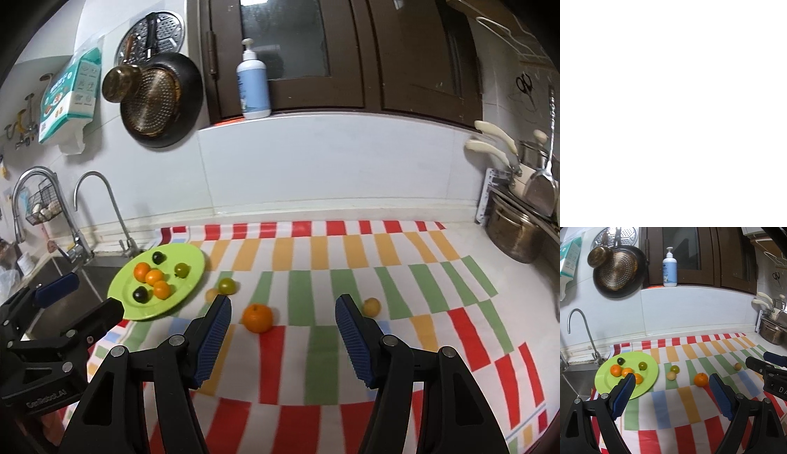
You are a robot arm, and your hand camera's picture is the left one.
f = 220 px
> What's the grasp width for the loose orange at <258, 317> in cm? Digits only.
4
> Which one is closer up, the loose orange at <258, 317> or the striped desk cloth at <350, 280>?
loose orange
